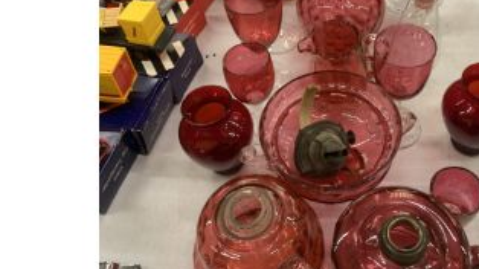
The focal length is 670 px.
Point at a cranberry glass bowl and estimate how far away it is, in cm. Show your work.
Position in the image: (343, 112)
Edge pixels: (261, 123), (398, 141)
Apparent size = sqrt((398 - 261)^2 + (141 - 123)^2) = 138 px
Physical size: about 13.8 cm
Distance from the camera = focal length * physical size / apparent size = 670 * 13.8 / 138 = 67.0 cm
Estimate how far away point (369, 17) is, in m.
0.75
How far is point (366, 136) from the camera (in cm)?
66.9
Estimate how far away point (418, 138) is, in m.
0.69
